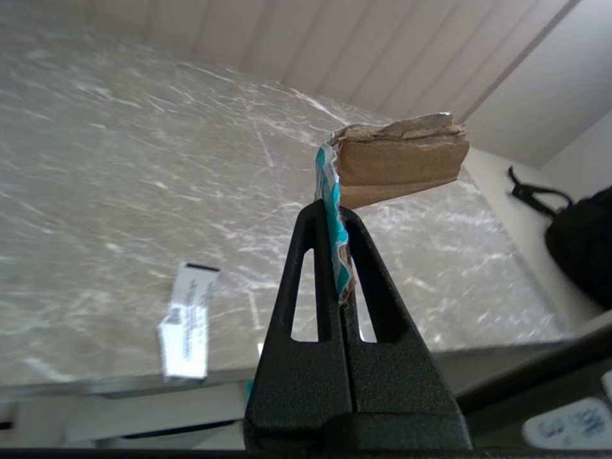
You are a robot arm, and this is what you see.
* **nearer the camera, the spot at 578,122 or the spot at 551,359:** spot at 551,359
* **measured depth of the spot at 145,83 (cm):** 58.1
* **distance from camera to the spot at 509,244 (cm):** 80.1
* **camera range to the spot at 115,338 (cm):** 33.5
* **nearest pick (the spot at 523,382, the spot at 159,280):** spot at 159,280
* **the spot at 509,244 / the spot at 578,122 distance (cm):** 53.0
